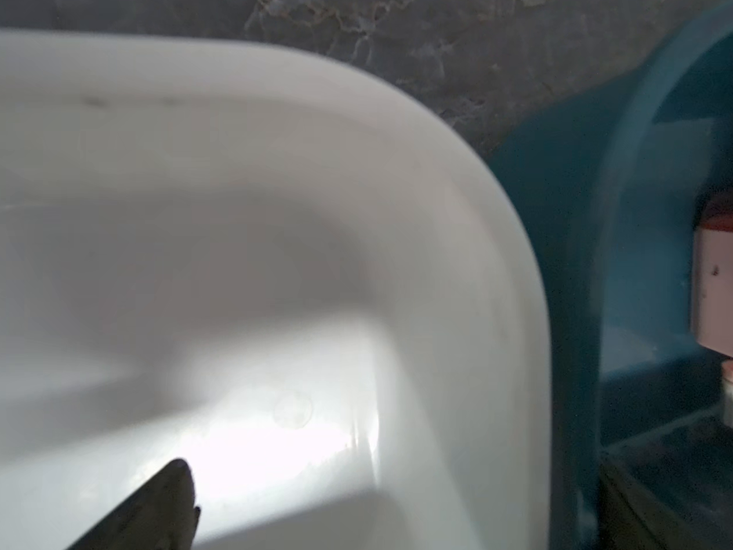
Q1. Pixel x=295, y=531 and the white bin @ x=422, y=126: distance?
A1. 13.0 cm

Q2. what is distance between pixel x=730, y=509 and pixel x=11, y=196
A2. 25.2 cm

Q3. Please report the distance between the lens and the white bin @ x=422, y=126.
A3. 5.6 cm

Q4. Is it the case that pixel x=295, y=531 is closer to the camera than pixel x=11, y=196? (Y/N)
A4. N

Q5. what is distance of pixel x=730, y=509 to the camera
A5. 14.8 cm

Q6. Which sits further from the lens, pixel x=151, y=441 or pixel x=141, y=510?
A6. pixel x=151, y=441

